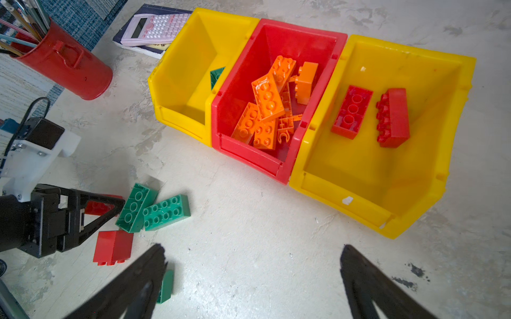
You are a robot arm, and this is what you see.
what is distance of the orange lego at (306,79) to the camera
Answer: roughly 9.4 inches
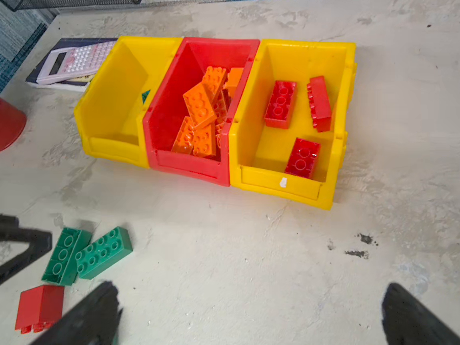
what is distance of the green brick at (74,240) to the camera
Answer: roughly 14.1 inches
